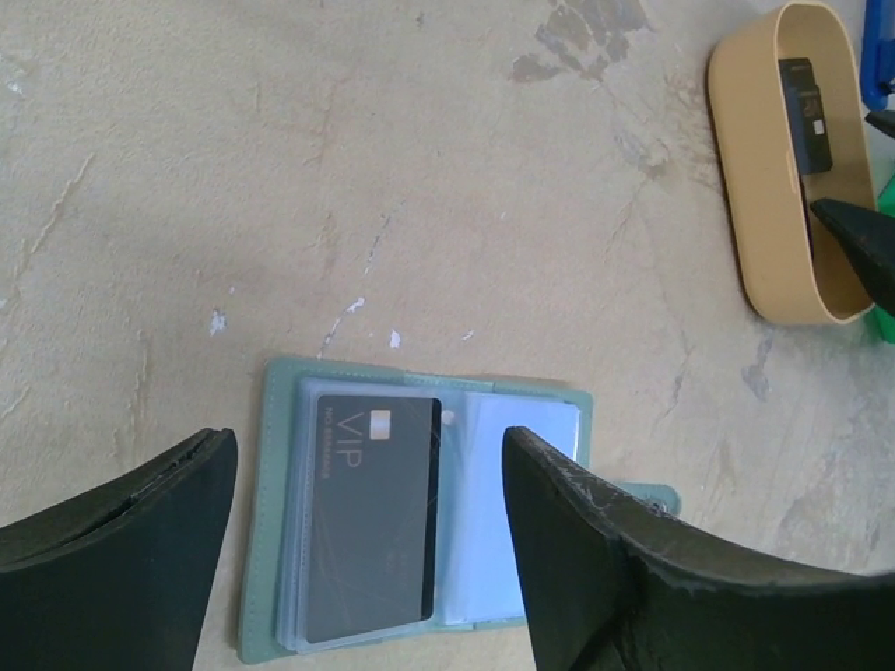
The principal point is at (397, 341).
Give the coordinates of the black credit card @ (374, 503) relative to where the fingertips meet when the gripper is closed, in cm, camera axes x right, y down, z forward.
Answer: [-0.1, 3.5, 7.2]
